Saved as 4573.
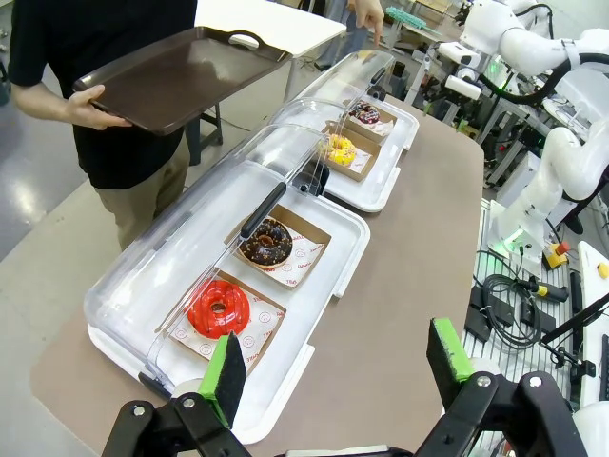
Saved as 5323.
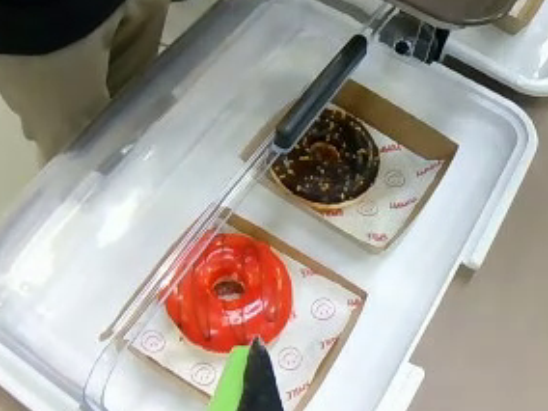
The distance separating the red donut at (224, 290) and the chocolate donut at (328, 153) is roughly 15 centimetres.
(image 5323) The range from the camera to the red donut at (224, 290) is 51 centimetres.
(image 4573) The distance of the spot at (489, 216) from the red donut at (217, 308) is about 94 centimetres.
